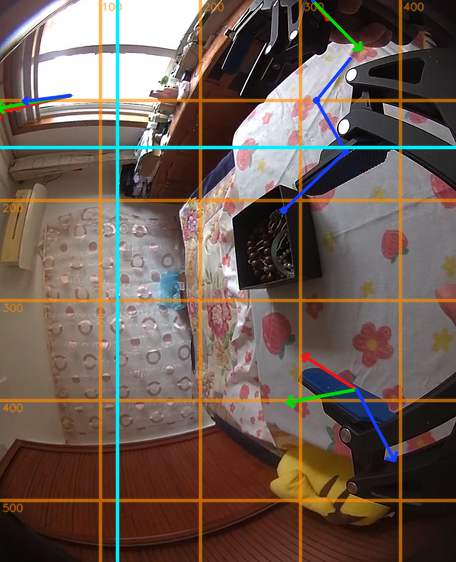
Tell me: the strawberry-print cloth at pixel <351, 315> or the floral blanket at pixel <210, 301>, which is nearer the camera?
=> strawberry-print cloth
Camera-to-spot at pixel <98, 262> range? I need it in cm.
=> 177
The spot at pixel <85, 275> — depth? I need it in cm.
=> 169
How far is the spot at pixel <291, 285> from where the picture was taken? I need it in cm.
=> 33
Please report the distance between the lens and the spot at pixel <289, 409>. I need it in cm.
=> 33
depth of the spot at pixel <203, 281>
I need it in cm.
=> 132
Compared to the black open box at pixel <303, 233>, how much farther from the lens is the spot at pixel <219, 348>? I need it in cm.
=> 90
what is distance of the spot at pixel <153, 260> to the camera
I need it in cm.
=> 208
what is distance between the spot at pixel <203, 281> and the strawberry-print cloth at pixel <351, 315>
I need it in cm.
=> 113
